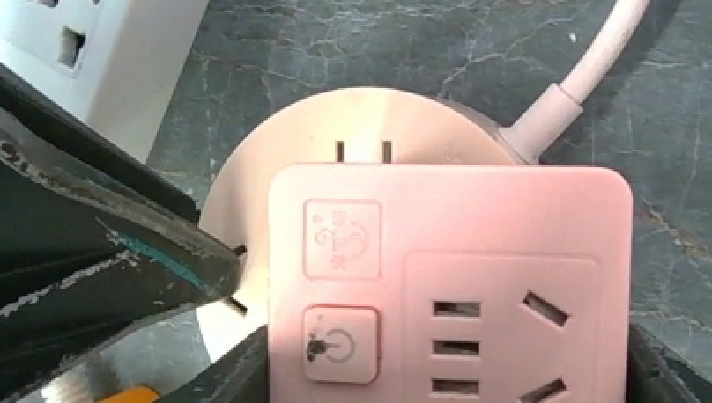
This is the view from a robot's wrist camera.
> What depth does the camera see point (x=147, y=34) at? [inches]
8.9 in
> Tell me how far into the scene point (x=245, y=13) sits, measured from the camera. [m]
0.237 m
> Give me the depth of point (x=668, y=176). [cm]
18.8 cm
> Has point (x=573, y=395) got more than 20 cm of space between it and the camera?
no
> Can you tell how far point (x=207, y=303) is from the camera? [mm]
203 mm
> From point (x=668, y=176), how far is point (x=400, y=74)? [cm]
7.9 cm
